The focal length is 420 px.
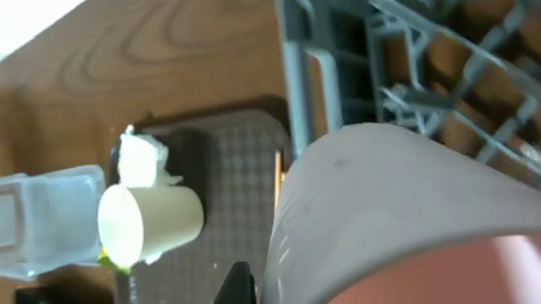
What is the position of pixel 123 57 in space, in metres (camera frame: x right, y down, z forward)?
(-0.193, -0.125, 0.538)

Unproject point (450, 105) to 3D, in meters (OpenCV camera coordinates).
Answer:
(0.113, -0.029, 0.265)

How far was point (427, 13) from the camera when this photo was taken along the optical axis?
251mm

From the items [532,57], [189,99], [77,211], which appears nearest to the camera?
[532,57]

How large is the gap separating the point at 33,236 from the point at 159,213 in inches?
8.93

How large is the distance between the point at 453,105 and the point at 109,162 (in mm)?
440

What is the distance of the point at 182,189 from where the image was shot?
0.43m

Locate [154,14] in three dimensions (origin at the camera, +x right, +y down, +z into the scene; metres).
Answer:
(-0.140, -0.165, 0.492)

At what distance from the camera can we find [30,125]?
0.74 metres

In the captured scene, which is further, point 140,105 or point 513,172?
point 140,105

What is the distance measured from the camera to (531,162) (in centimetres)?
24.3

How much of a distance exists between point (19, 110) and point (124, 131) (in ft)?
1.25

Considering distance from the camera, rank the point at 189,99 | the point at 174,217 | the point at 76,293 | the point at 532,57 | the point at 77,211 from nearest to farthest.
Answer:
the point at 532,57 → the point at 174,217 → the point at 189,99 → the point at 77,211 → the point at 76,293

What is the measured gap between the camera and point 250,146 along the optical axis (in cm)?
39.1

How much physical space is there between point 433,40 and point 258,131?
0.17 metres

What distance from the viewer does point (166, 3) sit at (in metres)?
0.48

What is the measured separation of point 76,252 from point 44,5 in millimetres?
372

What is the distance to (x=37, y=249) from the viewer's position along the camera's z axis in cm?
50.5

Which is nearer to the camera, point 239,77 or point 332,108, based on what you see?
point 332,108

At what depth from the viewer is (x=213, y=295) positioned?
0.43 metres

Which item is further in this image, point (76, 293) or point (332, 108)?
point (76, 293)

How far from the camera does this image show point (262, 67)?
1.264 feet

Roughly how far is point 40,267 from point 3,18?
0.41m
